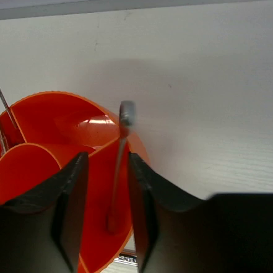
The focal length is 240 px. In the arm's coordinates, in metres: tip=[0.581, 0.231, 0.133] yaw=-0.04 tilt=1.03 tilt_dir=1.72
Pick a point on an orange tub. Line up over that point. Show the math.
Orange tub: pixel (60, 108)
Where the gripper would land: (120, 158)
Offset right in the picture: about -0.065 m
Offset up in the picture: about 0.046 m
Picture right, in the arm's axes = (cos(yaw), sin(yaw)) = (cos(-0.04), sin(-0.04)) = (0.999, -0.040)
Picture up, in the arm's axes = (-sin(yaw), cos(yaw)) = (0.040, 0.999)
Move = offset right * picture right + offset up * picture up = -0.065 * (0.999, -0.040) + 0.046 * (0.040, 0.999) = (-0.063, 0.049) m
Target = tip + move = (0.581, 0.231) + (-0.063, 0.049) = (0.518, 0.280) m
Distance to move = sqrt((-0.063)^2 + 0.049^2) = 0.080 m
Lined up already (within 0.02 m)? 0.080 >= 0.02, so no
